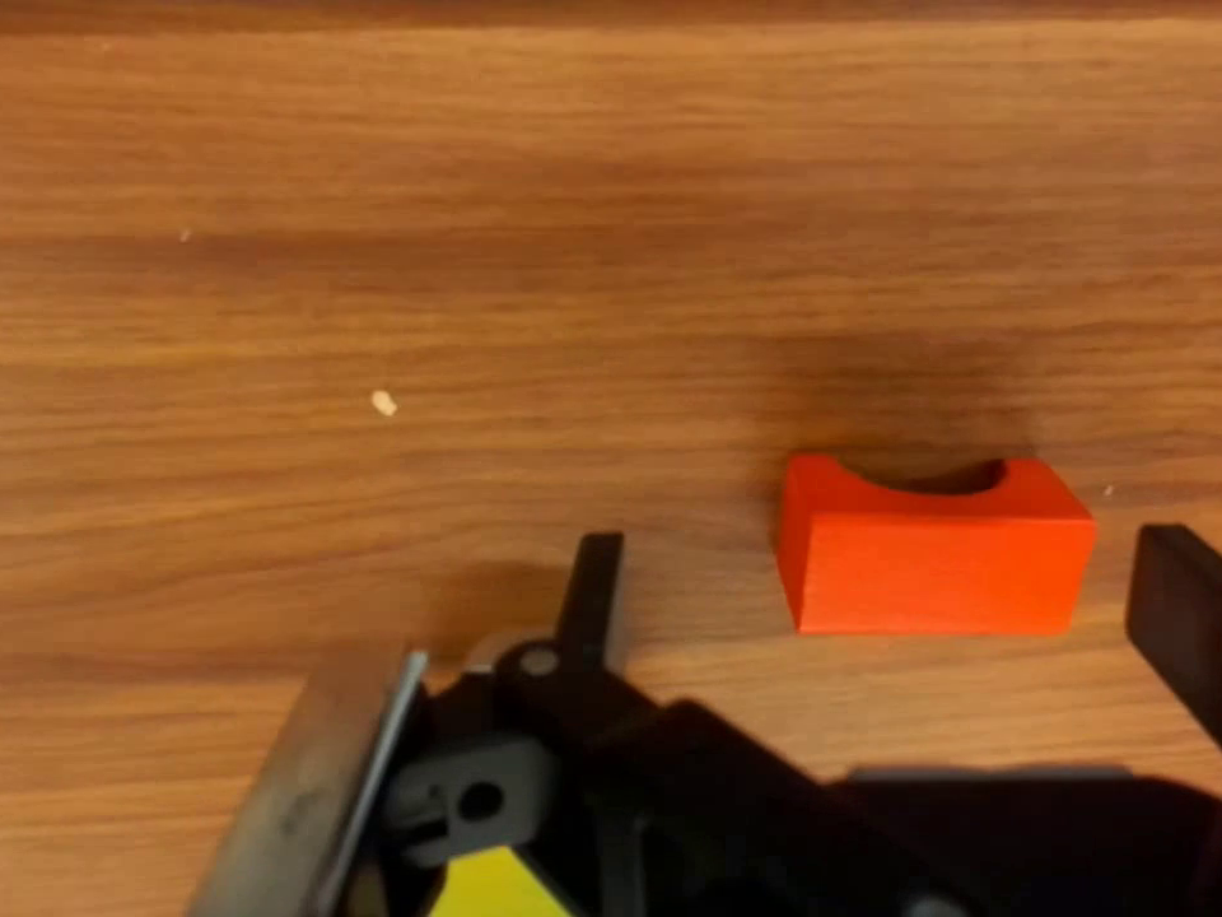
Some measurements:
length (the arch-cut orange block):
64 mm
the arch-cut orange block distance from lens:
185 mm
camera-to-reddish-brown table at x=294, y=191 distance:
175 mm
